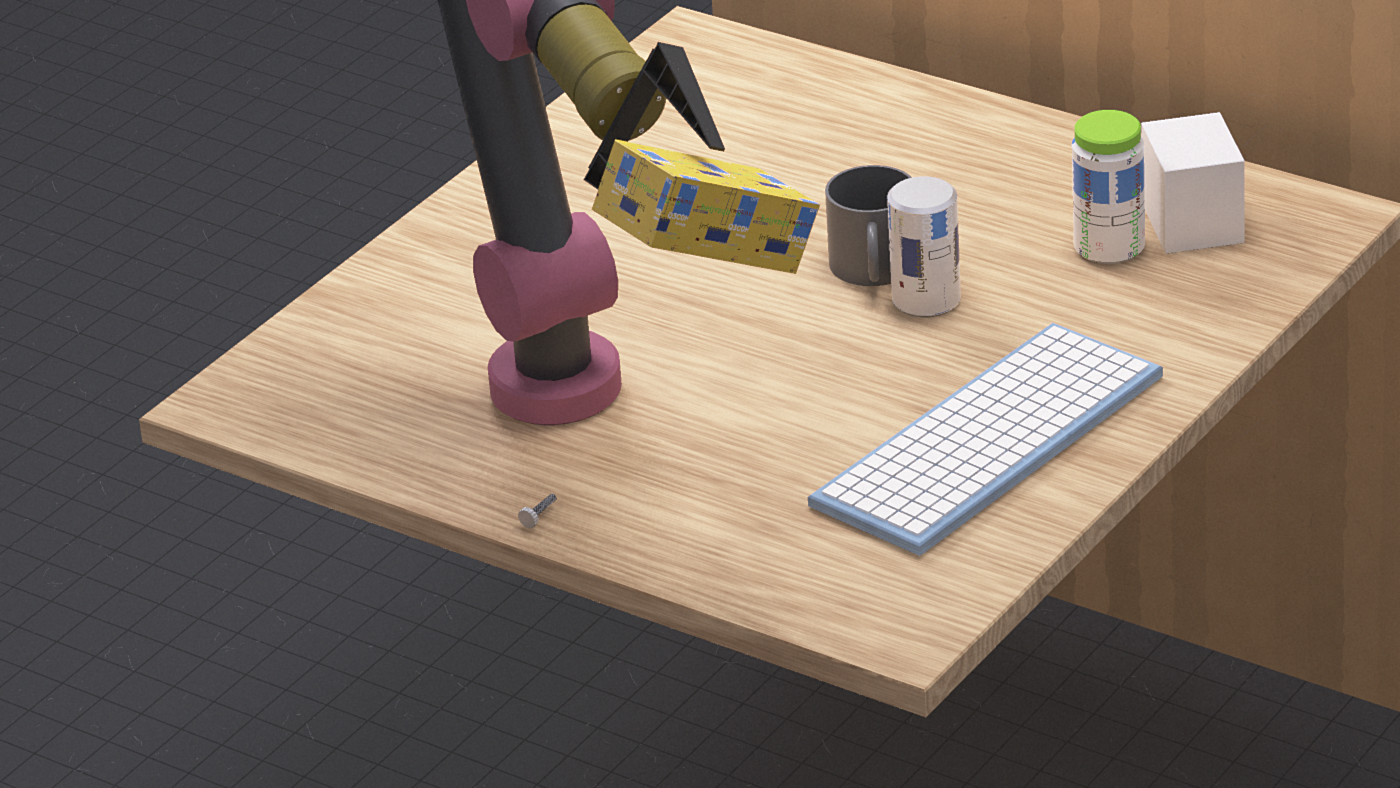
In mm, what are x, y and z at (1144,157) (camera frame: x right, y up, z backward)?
(434, 231, -4647)

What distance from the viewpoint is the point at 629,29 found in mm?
6470

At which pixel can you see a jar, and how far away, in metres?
(1108, 187), 4.548 metres

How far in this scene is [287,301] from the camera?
5.940 m

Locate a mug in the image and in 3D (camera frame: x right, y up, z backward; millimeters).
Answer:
[860,223], at (154, 163, -4558)

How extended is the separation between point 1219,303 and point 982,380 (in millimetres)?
269

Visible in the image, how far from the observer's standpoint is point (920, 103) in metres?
4.883

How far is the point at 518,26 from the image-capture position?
4202mm

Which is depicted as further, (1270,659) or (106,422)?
(106,422)

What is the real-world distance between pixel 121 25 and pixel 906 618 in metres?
2.710

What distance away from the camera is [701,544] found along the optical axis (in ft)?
13.949

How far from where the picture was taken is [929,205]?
447.9 centimetres

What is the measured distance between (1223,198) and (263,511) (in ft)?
4.726

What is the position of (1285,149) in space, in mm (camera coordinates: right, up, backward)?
(592, 247, -4816)

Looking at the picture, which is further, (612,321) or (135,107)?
(135,107)

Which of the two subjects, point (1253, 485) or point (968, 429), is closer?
point (968, 429)

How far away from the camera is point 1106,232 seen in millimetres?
4576

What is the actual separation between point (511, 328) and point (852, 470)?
346 millimetres

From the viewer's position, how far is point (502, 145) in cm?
433.3
